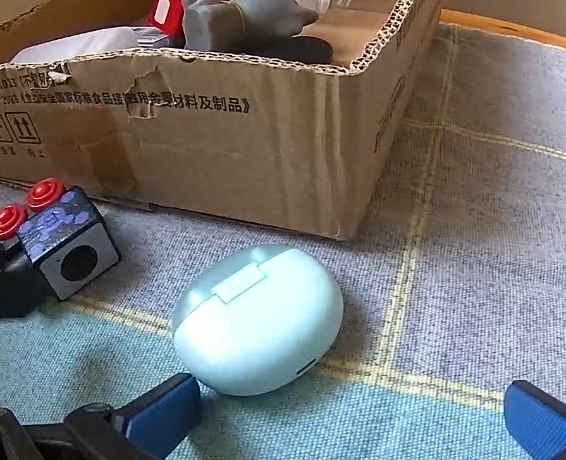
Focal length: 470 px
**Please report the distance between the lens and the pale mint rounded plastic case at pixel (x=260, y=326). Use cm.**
Roughly 14.3 cm from the viewpoint.

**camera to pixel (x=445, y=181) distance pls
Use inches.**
Depth: 8.4 in.

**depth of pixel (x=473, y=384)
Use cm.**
Pixel (x=473, y=384) sits about 14.3 cm away.

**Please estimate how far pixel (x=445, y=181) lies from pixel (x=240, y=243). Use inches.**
~3.9 in

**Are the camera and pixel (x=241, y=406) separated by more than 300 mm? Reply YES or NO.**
NO

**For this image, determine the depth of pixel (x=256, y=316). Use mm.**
About 145 mm from the camera.

